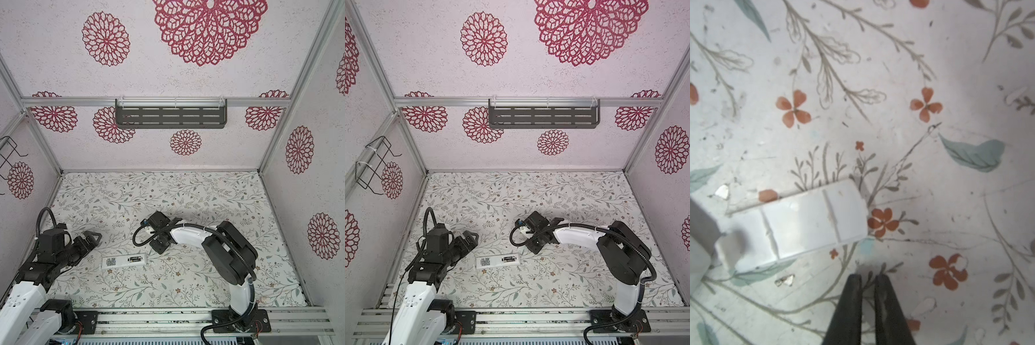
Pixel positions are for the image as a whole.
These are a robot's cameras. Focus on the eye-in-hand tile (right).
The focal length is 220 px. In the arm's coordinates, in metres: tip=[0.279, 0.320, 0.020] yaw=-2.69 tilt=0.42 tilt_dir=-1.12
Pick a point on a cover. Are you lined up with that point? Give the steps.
Cover: at (804, 224)
Going straight down, the gripper lands at: (866, 283)
Error right in the picture ≈ -0.026 m
Error up in the picture ≈ 0.026 m
Picture right, in the arm's axes = (cos(yaw), sin(yaw)) = (cos(-2.69), sin(-2.69)) = (-0.900, -0.436)
Picture up, in the arm's axes = (-sin(yaw), cos(yaw)) = (0.436, -0.900)
Move = error right * picture right + error up * picture up = -0.026 * (-0.900, -0.436) + 0.026 * (0.436, -0.900) = (0.035, -0.012) m
Target = tip + move = (0.279, 0.320) + (0.035, -0.012) = (0.314, 0.308) m
Length of the move = sqrt(0.035^2 + (-0.012)^2) = 0.037 m
Lined up (within 0.02 m)? 0.037 >= 0.02, so no
